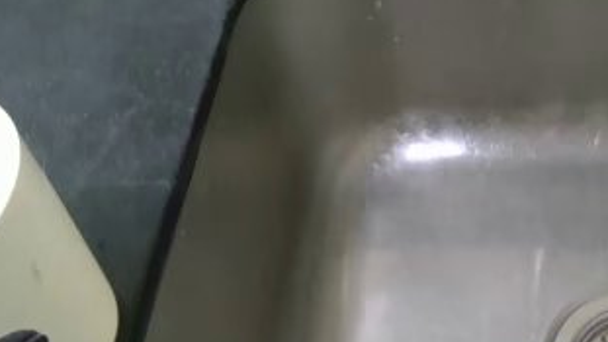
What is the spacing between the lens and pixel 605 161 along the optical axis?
439 millimetres

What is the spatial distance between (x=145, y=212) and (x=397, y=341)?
0.684 ft

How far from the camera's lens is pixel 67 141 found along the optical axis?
28.1cm

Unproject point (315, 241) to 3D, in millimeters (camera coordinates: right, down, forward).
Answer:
(9, 47, 431)

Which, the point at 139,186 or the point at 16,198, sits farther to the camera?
the point at 139,186

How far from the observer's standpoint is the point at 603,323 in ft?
1.244

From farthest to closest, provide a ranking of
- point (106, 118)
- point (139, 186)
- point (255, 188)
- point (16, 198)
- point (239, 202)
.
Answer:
point (255, 188)
point (239, 202)
point (106, 118)
point (139, 186)
point (16, 198)

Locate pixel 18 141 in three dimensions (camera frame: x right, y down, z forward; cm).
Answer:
(-6.9, -0.7, 16.3)

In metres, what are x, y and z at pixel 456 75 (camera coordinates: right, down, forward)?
(0.105, -0.066, 0.430)

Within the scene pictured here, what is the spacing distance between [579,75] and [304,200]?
20.5 centimetres

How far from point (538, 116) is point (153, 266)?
315 millimetres

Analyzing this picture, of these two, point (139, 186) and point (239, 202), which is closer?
point (139, 186)

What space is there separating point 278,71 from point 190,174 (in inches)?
5.08

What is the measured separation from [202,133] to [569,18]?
0.246 metres

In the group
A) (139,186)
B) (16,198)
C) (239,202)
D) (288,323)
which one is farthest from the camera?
(288,323)

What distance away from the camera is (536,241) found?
0.417 m

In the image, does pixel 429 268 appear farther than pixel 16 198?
Yes

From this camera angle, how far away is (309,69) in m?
0.403

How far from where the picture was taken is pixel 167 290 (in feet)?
0.800

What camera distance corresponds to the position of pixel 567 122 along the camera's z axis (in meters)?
0.445

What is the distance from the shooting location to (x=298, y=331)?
0.393m

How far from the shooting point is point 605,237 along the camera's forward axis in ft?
1.340

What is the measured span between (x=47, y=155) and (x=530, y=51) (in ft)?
0.966
